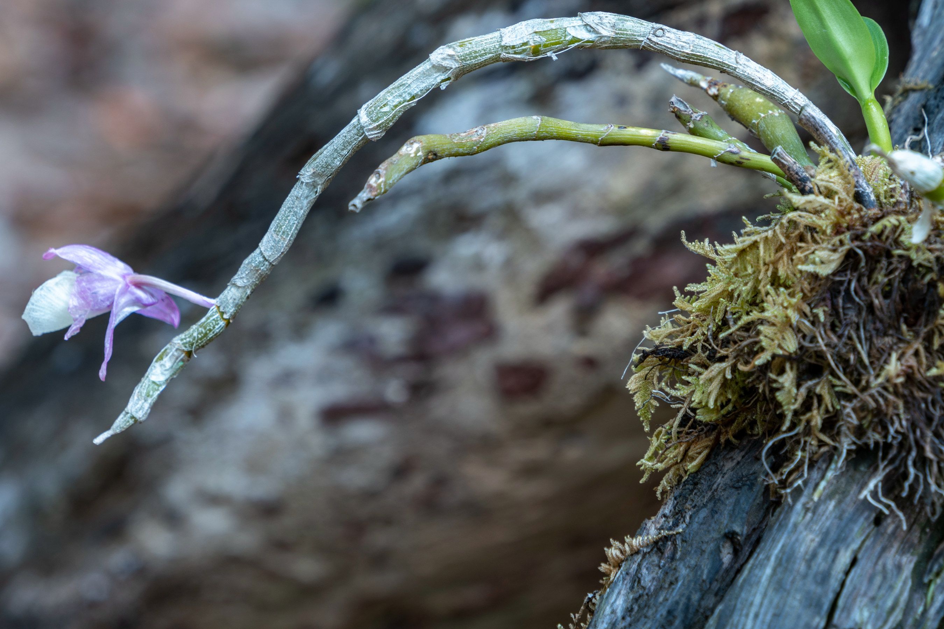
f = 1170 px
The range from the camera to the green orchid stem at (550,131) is 27.7 centimetres.
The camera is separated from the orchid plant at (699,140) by 28.1 centimetres.
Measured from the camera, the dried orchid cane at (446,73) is 27.7 centimetres away.
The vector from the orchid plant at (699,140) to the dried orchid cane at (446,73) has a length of 6.2 centimetres.
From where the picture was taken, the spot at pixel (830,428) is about 27.2 centimetres away.
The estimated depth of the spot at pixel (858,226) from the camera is 27.5 centimetres.
